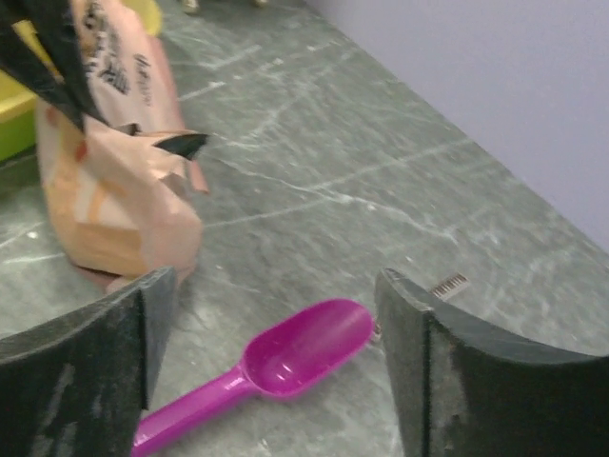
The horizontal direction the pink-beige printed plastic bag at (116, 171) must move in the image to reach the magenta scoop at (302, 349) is right.
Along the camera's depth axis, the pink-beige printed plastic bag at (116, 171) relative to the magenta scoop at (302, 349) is closer.
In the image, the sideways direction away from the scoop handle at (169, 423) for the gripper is right.
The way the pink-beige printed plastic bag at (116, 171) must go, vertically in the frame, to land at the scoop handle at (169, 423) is down.
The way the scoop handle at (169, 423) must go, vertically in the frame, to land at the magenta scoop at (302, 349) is up.
